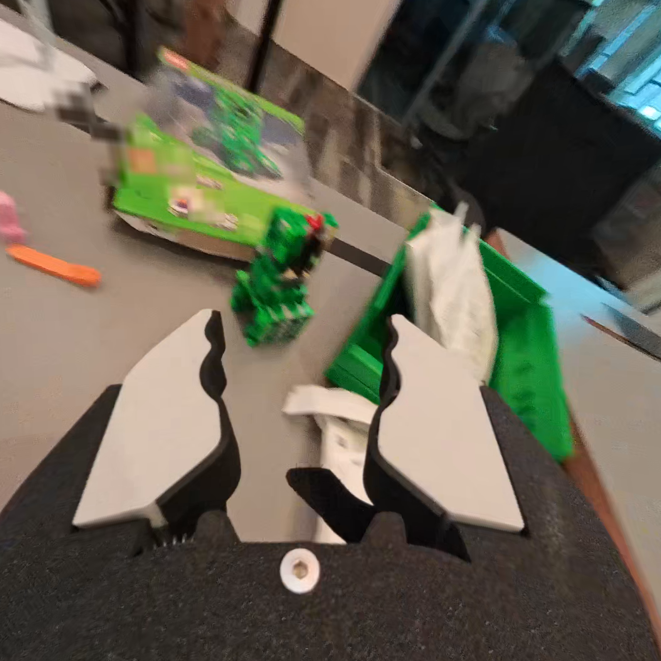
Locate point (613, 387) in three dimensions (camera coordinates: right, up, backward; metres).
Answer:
(0.428, -0.087, -0.548)

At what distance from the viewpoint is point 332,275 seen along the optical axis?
0.493 meters

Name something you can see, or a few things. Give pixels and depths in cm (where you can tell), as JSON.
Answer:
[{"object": "white paper bag", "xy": [332, 410], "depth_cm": 31.9}, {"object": "green set box", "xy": [207, 182]}, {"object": "green bin", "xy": [517, 350], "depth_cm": 46.4}]

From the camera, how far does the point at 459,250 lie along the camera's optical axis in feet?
1.251

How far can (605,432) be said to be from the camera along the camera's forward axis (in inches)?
17.99

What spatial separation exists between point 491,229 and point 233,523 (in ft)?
3.743

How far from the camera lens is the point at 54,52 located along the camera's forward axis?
0.444m

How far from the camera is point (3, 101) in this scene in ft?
1.198

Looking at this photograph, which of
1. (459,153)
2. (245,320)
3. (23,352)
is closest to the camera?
(23,352)

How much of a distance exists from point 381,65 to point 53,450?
418.6 centimetres

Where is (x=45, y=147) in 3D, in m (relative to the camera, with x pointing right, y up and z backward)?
(-0.327, 0.210, -0.361)

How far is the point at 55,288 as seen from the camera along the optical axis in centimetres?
28.5

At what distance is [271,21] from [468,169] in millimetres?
925

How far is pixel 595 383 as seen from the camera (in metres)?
0.525

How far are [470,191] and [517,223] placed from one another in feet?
0.615

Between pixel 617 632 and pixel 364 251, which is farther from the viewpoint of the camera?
pixel 364 251

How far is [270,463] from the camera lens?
0.298 meters

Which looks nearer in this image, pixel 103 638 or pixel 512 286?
pixel 103 638
